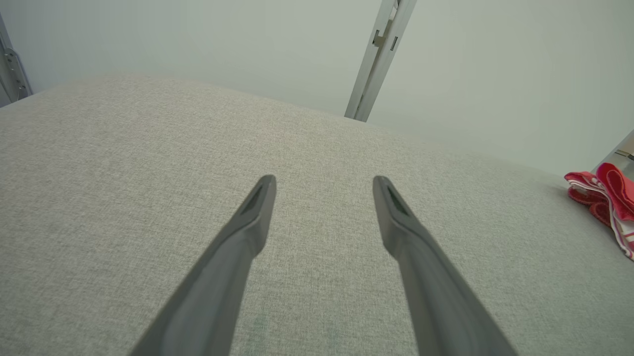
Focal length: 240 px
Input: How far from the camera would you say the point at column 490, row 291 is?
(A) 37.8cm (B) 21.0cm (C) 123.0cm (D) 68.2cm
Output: B
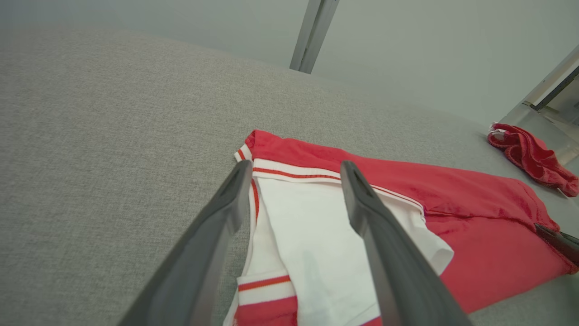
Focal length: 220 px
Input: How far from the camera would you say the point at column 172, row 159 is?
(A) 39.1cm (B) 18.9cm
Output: B
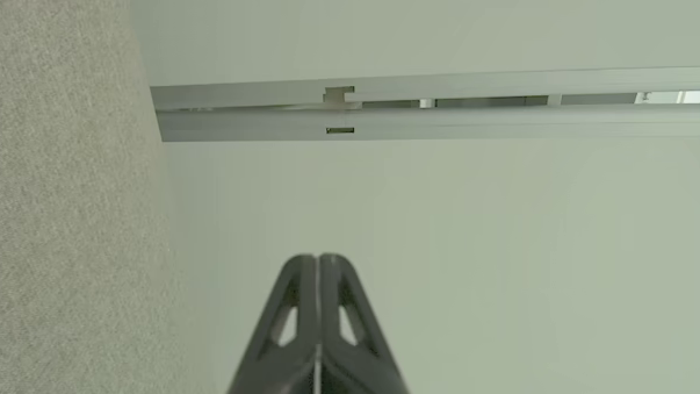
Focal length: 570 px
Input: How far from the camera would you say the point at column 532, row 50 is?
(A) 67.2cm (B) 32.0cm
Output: A
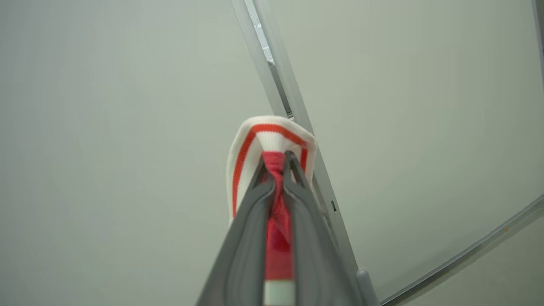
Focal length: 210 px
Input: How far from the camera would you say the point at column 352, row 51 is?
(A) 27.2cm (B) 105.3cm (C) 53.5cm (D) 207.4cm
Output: C
